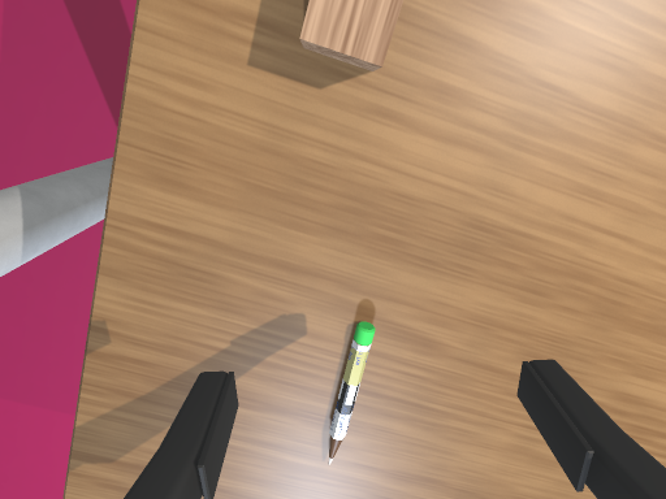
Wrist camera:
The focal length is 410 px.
Tell me the along-axis distance from the gripper's tips to the spot at pixel (532, 200). Answer in mm.
Answer: 99 mm
whats the distance to the block at (351, 30) from the gripper fingers
Answer in mm.
Answer: 117 mm
Quick check: fingertips to the pencil at (350, 385), along the approach axis, how far, in mm?
Answer: 87 mm
How far is the spot at pixel (182, 134) displaced sideways from the gripper fingers, in mm?
Answer: 78 mm to the left
How far apart sideways are the gripper tips and the spot at pixel (532, 200), and in what direction, in mm?
Answer: 85 mm to the right
What's the left-right separation from the fingertips to the spot at pixel (349, 181), in mm?
Answer: 3 mm to the left
